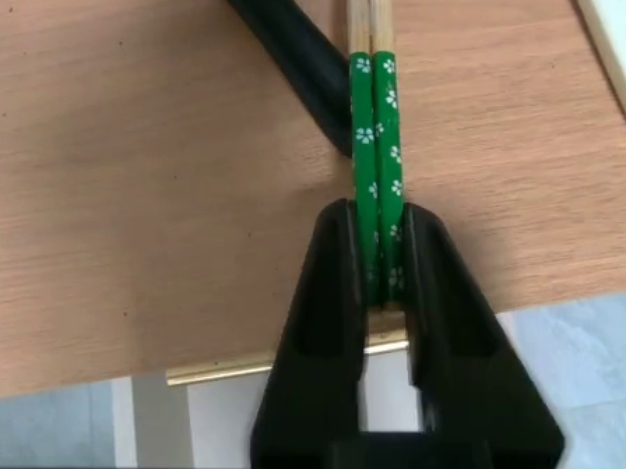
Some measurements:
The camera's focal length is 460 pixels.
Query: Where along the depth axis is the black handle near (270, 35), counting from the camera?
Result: ~15.2 cm
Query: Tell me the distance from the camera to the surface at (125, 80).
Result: ~16.1 cm
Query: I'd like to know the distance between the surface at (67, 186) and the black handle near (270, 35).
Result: ~8.2 cm
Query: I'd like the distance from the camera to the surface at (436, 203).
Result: ~13.7 cm
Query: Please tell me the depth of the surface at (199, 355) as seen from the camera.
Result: ~13.5 cm
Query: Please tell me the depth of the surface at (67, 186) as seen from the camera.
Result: ~15.1 cm
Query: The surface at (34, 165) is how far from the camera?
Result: ~15.4 cm
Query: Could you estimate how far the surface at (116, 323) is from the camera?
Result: ~13.8 cm
